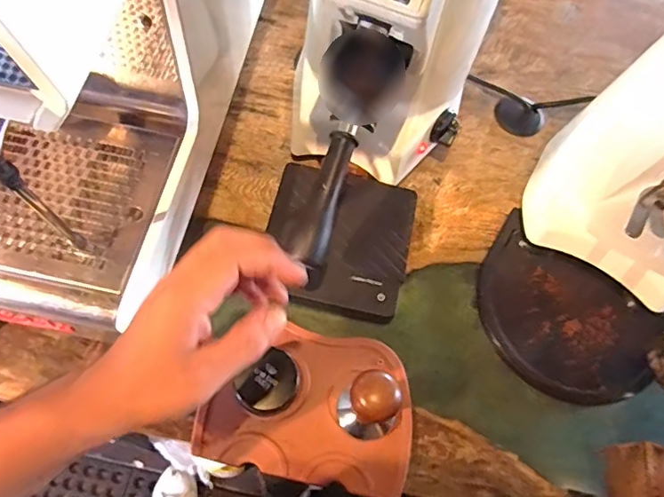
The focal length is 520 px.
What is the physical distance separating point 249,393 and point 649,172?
442mm

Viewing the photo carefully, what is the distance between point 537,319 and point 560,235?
0.321 ft

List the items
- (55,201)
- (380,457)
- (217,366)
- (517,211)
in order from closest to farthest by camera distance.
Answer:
(217,366) → (55,201) → (380,457) → (517,211)

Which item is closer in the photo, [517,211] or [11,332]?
[11,332]

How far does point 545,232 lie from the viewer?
0.590 metres

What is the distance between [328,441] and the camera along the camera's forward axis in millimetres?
504

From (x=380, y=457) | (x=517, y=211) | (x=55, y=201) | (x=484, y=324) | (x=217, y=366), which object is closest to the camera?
(x=217, y=366)

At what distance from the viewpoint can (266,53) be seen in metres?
0.701

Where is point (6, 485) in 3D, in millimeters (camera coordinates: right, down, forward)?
(-189, 138, 294)

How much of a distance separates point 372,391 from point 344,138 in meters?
0.234

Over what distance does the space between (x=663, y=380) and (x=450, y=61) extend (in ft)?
1.280

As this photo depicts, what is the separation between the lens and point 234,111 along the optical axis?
650 mm

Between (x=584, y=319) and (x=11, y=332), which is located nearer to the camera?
(x=11, y=332)

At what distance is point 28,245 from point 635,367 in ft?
1.984

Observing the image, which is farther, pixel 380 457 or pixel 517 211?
pixel 517 211

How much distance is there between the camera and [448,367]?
548mm

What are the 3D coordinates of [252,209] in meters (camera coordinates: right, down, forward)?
(-0.093, -0.046, 0.606)

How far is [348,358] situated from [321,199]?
175 millimetres

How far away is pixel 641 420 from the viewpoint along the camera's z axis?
0.540 m

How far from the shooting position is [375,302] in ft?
1.798

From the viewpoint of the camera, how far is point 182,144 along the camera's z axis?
1.538 feet

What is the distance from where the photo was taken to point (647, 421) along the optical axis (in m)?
0.538

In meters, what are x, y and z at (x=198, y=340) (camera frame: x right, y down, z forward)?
(-0.080, 0.055, 0.307)
